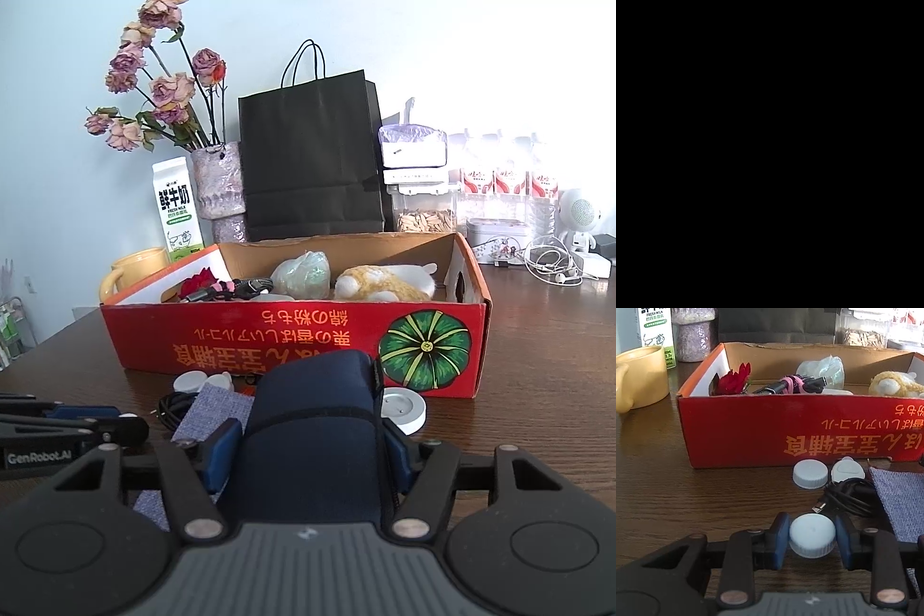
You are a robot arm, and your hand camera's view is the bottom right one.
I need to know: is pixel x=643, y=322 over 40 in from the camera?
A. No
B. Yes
A
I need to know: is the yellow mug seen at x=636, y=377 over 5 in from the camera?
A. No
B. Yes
B
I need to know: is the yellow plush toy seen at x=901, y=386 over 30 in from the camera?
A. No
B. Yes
A
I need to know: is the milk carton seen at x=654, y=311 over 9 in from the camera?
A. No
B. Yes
B
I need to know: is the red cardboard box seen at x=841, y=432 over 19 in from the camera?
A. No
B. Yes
A
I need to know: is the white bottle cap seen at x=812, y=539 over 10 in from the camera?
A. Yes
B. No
B
